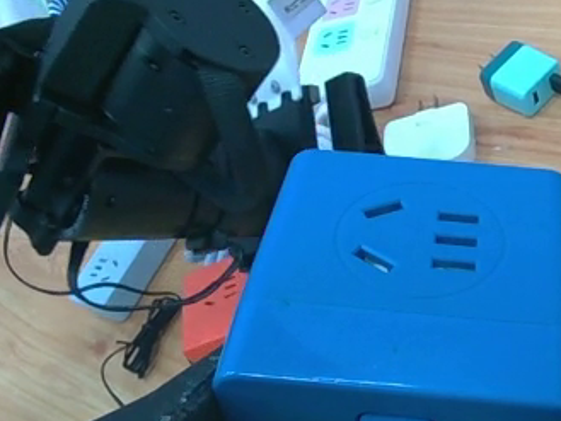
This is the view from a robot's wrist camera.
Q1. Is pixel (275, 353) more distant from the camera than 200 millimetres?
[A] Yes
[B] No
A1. B

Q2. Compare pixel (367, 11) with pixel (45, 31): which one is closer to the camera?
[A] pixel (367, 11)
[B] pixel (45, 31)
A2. B

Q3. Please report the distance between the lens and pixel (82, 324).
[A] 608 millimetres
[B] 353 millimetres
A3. A

